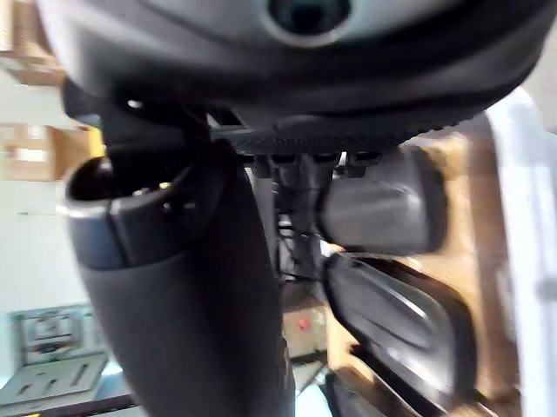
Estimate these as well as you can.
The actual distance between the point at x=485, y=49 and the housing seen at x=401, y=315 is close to 31.4 centimetres.
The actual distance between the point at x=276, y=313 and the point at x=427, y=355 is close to 27.5 centimetres.
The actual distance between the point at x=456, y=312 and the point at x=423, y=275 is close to 5.2 centimetres.
